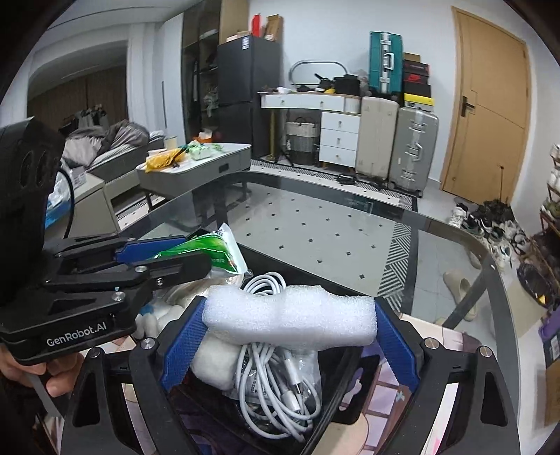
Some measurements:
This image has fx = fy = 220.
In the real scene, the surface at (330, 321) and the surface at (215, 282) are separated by 0.3 ft, point to point.
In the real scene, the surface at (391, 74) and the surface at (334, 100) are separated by 1.8 ft, point to point.
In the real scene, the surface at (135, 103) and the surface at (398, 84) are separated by 11.4 ft, point to point.
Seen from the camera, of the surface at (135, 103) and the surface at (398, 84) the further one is the surface at (135, 103).
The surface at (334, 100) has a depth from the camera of 4.9 ft.
